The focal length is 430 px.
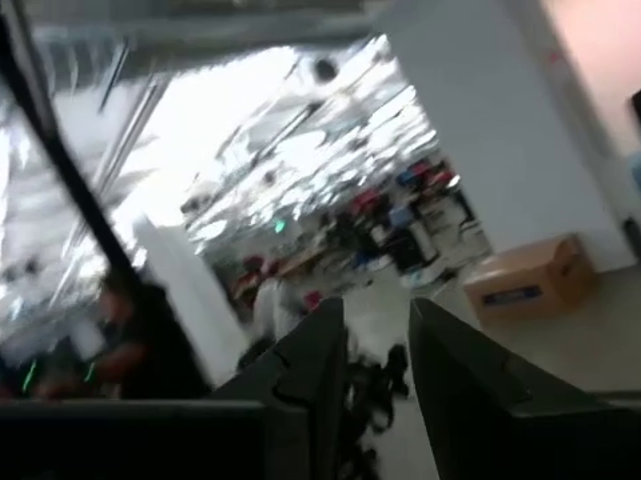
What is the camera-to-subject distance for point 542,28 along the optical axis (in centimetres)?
288.9

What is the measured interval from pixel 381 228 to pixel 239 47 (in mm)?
3004

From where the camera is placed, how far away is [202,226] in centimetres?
576.3

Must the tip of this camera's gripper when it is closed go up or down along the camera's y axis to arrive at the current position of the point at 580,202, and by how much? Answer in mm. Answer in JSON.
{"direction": "up", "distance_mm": 290}

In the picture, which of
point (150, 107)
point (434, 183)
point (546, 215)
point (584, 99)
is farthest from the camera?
point (434, 183)

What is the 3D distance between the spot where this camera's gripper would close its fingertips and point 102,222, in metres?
0.769

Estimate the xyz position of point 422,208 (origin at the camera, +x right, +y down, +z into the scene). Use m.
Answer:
(1.321, -0.404, 5.517)

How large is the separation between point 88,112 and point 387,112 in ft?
11.017

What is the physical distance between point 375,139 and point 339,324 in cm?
558.9

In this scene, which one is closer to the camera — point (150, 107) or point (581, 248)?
point (581, 248)

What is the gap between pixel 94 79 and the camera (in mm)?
2668

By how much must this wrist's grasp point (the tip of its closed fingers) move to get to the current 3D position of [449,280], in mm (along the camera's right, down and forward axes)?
(1457, 444, 4748)

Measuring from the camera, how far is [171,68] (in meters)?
2.949

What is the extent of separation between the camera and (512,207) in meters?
3.332

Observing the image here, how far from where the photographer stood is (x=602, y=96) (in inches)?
115.75

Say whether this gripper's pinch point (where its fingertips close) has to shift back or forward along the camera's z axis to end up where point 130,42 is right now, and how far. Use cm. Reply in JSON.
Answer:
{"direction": "forward", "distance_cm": 248.3}

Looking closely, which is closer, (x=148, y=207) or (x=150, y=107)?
(x=150, y=107)

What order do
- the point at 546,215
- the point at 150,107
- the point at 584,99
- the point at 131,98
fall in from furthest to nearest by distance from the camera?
the point at 150,107, the point at 131,98, the point at 546,215, the point at 584,99

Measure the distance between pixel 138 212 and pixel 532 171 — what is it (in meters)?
4.357

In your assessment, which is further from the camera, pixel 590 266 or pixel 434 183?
pixel 434 183

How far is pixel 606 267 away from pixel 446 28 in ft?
7.047

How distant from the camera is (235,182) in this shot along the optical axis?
567.2 centimetres

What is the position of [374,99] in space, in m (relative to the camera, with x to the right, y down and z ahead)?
(0.679, -1.750, 5.357)

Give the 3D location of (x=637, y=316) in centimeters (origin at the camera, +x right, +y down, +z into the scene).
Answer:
(176.5, 42.7, 228.9)

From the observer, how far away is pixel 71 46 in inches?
98.84

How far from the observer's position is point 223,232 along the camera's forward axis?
19.177 ft

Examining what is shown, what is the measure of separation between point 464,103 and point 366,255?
280.2cm
